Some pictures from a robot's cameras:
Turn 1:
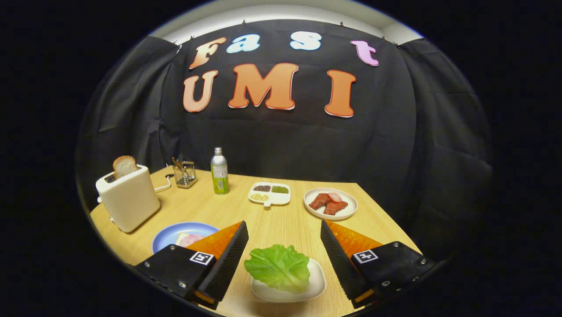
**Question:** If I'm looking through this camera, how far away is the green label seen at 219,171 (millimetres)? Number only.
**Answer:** 477

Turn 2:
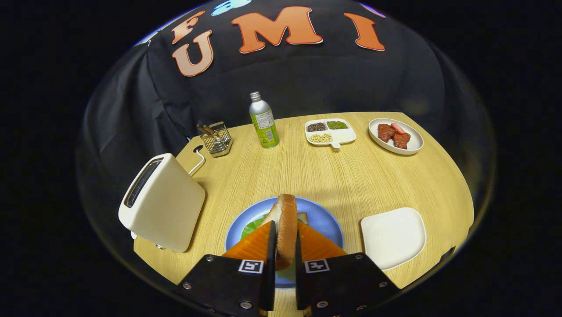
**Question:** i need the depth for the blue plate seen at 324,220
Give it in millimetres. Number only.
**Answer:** 230

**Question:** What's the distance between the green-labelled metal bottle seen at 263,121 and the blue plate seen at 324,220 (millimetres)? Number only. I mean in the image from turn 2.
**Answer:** 323

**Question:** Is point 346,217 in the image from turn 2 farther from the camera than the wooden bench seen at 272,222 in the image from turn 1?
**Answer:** Nope.

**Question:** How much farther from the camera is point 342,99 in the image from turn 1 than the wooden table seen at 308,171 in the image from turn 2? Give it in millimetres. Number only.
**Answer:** 268

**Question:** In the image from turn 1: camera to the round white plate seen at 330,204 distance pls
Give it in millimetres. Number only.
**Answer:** 456

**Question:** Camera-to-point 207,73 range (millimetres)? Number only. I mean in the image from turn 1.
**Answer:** 610

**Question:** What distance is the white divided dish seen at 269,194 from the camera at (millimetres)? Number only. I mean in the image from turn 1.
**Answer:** 520

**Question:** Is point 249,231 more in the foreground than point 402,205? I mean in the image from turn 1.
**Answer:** Yep.

